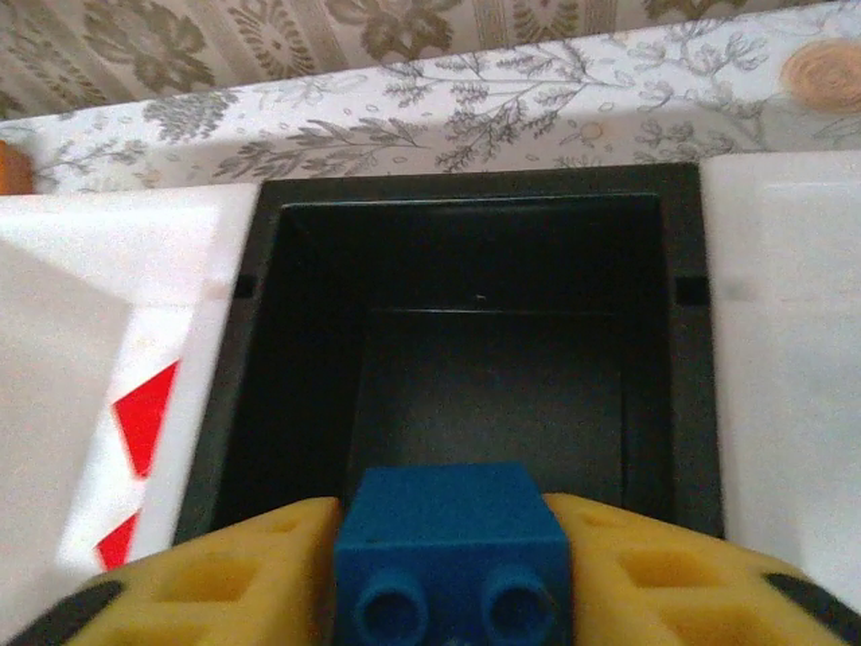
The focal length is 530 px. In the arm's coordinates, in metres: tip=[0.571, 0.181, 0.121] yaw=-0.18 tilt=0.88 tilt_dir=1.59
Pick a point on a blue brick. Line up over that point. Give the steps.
Blue brick: pixel (447, 532)
Going straight down, the gripper lands at: (441, 522)
Offset right in the image ~ 0.006 m
Offset up in the image ~ -0.003 m
Image right, in the arm's axes = (cos(yaw), sin(yaw)) = (cos(-0.18), sin(-0.18)) = (0.984, -0.179)
Image up, in the arm's axes = (-sin(yaw), cos(yaw)) = (0.179, 0.984)
Move = offset right * image right + offset up * image up = 0.006 * (0.984, -0.179) + (-0.003) * (0.179, 0.984) = (0.005, -0.004) m
New position = tip + move = (0.571, 0.181) + (0.005, -0.004) = (0.576, 0.177) m
Length of the move = sqrt(0.005**2 + (-0.004)**2) = 0.006 m
Lined up before the move (within 0.02 m)? 0.006 < 0.02, so yes
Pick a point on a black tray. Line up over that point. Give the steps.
Black tray: pixel (470, 183)
Going straight down, the gripper lands at: (441, 522)
Offset right in the image ~ 0.006 m
Offset up in the image ~ 0.085 m
Image right, in the arm's axes = (cos(yaw), sin(yaw)) = (cos(-0.18), sin(-0.18)) = (0.984, -0.179)
Image up, in the arm's axes = (-sin(yaw), cos(yaw)) = (0.179, 0.984)
Move = offset right * image right + offset up * image up = 0.006 * (0.984, -0.179) + 0.085 * (0.179, 0.984) = (0.021, 0.083) m
New position = tip + move = (0.571, 0.181) + (0.021, 0.083) = (0.592, 0.264) m
Length of the move = sqrt(0.021**2 + 0.083**2) = 0.086 m
Lined up before the move (within 0.02 m)? 0.086 >= 0.02, so no
